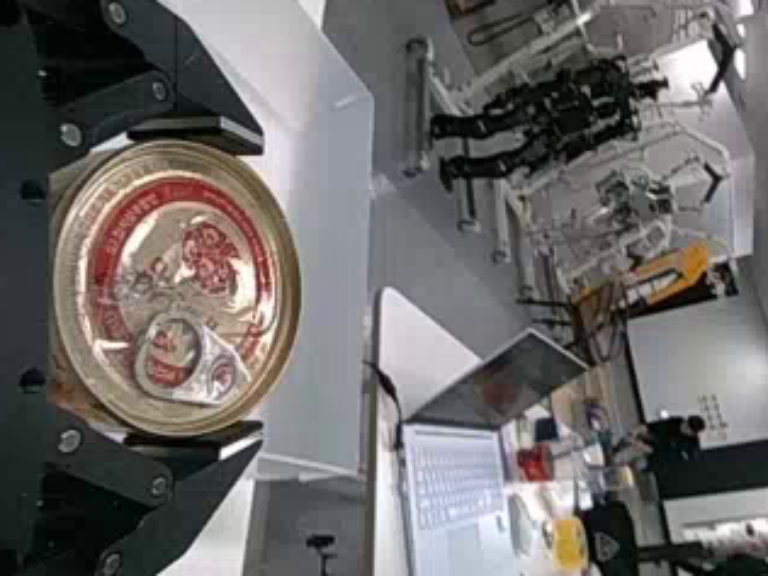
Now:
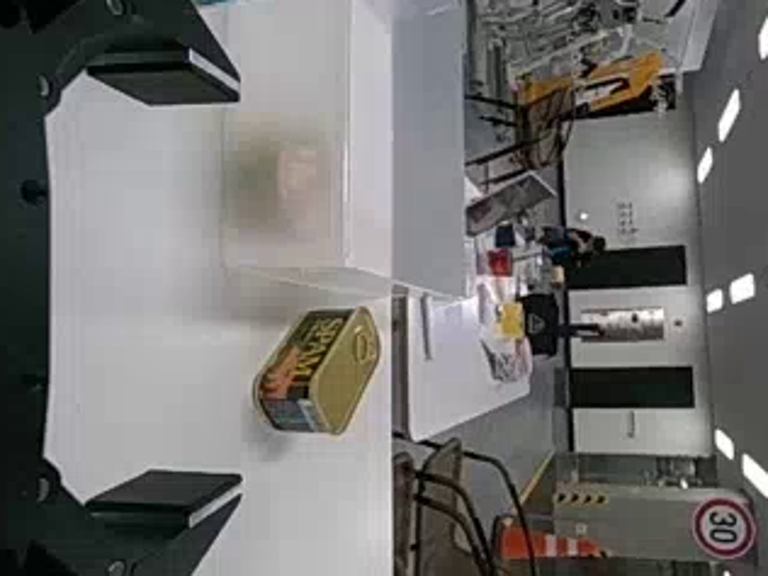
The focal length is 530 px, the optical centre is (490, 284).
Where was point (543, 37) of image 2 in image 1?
[585, 238]
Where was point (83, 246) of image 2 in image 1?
out of view
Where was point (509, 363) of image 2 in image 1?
out of view
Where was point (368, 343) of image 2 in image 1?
out of view
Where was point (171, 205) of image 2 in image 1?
out of view
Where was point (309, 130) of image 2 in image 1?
out of view
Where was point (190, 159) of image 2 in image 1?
out of view
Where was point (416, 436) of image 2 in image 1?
out of view
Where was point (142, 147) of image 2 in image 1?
out of view
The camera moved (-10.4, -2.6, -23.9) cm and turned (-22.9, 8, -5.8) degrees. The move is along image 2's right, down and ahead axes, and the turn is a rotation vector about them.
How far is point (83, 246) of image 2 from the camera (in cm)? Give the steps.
Same point in image 1: out of view, so can't triangulate
Depth ≈ 24.6 cm
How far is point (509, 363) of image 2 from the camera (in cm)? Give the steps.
Same point in image 1: out of view, so can't triangulate
Depth ≈ 158.1 cm
